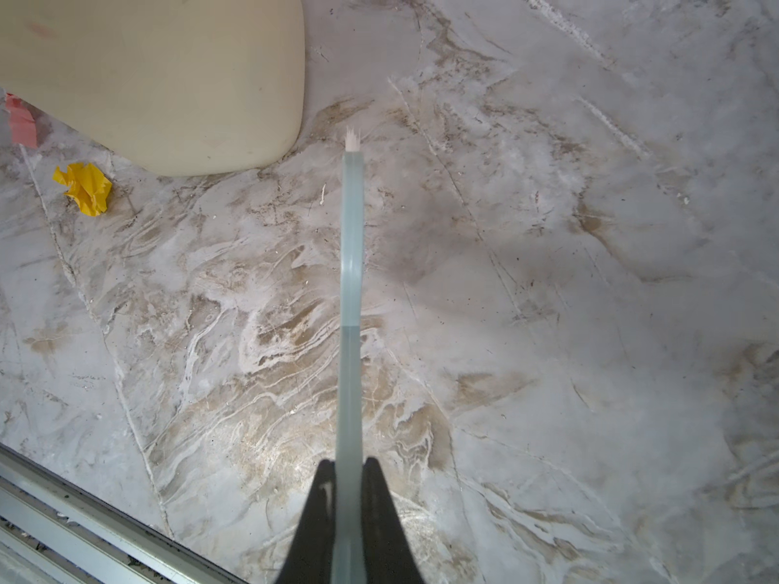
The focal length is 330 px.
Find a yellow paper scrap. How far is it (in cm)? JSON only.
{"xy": [87, 183], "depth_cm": 35.1}
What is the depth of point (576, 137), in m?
0.259
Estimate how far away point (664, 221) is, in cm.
23.8
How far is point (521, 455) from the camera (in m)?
0.235
